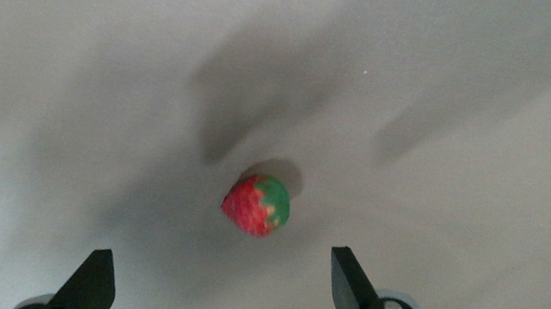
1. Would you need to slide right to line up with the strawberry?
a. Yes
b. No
a
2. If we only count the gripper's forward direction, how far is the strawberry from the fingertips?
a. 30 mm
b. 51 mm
a
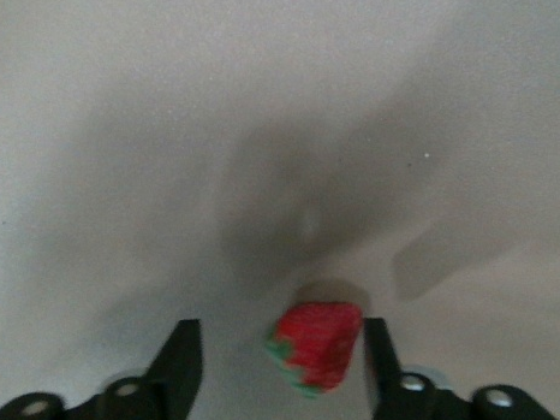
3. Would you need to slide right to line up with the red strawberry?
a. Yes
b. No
a
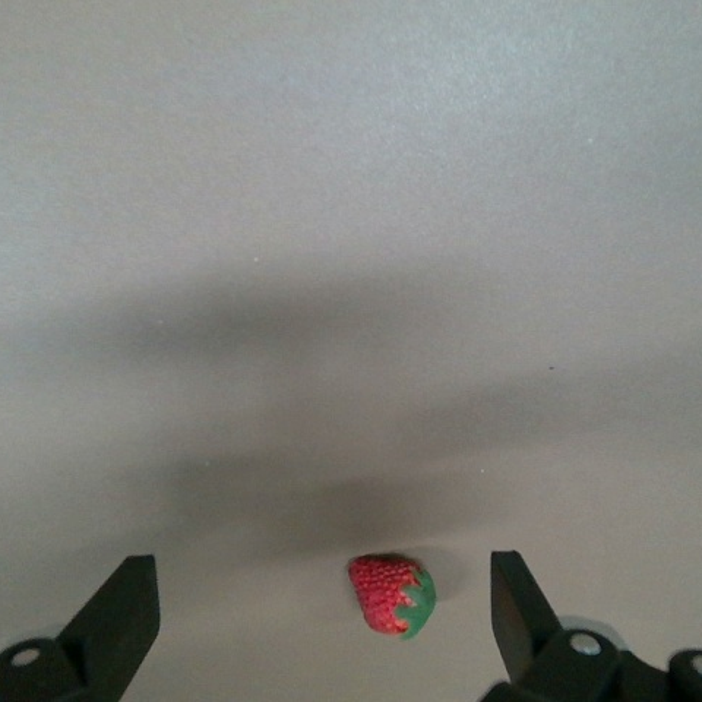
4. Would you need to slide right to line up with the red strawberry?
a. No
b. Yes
b
